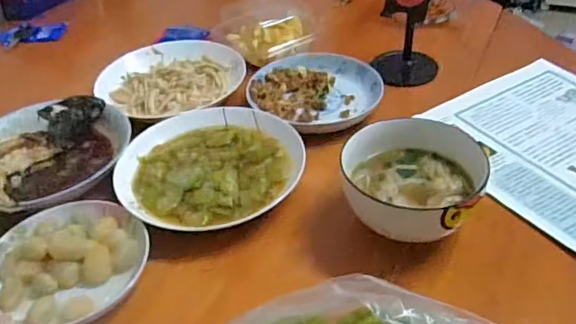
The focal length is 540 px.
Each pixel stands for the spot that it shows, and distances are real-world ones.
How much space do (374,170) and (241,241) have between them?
153 millimetres

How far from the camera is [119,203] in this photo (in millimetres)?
551

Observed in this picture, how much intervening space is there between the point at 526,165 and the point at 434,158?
0.129 meters

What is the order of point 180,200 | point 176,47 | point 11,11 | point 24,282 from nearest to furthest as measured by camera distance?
point 24,282 → point 180,200 → point 176,47 → point 11,11

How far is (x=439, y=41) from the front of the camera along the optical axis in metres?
0.860

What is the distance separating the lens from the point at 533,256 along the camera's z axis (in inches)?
19.59

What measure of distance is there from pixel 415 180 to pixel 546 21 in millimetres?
2332

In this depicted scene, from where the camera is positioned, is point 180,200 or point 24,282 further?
point 180,200

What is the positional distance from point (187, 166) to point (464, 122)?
1.132ft

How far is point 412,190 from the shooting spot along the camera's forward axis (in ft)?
1.709

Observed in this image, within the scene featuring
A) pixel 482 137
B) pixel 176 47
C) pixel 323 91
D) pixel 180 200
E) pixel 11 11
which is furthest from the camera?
pixel 11 11

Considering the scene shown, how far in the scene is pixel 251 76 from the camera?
74.7 cm

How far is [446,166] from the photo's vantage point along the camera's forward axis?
1.784 ft

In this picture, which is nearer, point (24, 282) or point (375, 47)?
point (24, 282)

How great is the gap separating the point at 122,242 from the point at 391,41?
59.2 centimetres

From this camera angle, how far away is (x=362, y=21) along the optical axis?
97.6cm

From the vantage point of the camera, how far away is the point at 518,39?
2.815ft

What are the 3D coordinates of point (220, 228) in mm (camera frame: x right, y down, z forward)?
(-67, 67, 540)

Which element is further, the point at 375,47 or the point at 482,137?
the point at 375,47

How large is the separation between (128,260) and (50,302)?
7.5 cm

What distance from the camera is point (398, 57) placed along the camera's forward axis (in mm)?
804

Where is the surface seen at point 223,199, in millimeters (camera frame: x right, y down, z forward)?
(-67, 39, 559)

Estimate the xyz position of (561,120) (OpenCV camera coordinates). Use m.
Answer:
(0.339, -0.051, 0.666)
